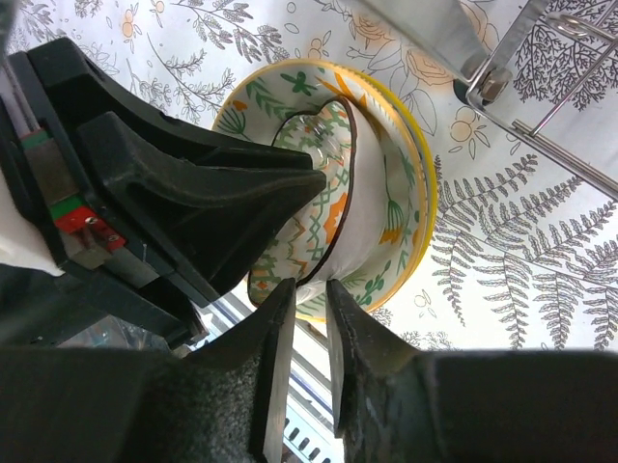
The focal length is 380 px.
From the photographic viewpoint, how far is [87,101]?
0.355 feet

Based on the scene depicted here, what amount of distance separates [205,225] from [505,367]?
0.123m

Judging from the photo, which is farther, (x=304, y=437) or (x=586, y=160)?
(x=304, y=437)

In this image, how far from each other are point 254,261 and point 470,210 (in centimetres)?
11.7

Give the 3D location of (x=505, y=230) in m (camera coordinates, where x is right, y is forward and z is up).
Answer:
(0.101, 0.195, 0.003)

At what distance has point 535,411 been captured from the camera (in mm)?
31

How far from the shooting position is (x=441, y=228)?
212 millimetres

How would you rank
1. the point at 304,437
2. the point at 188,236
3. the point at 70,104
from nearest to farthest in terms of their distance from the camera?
the point at 70,104 < the point at 188,236 < the point at 304,437

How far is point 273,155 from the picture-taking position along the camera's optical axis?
17.4cm

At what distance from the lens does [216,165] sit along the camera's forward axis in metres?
0.154

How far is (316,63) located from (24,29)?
0.396m

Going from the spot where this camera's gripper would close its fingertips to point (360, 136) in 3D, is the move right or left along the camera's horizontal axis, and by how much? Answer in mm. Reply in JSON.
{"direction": "right", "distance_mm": 19}

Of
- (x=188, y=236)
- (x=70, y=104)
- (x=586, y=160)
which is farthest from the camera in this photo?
(x=586, y=160)

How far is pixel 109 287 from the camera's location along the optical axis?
106 mm

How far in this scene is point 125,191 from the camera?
0.092m

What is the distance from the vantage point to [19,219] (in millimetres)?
83

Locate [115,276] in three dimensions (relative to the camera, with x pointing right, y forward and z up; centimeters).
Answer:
(-5.7, 10.8, -1.2)

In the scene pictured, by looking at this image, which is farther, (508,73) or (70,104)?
(508,73)

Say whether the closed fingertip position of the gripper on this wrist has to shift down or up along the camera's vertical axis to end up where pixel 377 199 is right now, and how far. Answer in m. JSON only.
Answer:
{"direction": "up", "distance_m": 0.033}

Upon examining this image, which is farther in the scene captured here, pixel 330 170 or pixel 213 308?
pixel 213 308

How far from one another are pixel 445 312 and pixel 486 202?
69 millimetres

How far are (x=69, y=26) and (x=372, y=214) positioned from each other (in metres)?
0.362

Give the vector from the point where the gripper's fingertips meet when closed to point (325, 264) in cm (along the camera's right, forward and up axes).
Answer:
(0.6, -1.0, 0.8)

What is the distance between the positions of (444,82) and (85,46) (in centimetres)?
32.1

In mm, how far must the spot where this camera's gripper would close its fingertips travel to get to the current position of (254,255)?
41

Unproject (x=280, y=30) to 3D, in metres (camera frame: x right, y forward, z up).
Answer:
(-0.020, 0.234, 0.129)

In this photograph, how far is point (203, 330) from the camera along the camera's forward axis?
15.8 centimetres
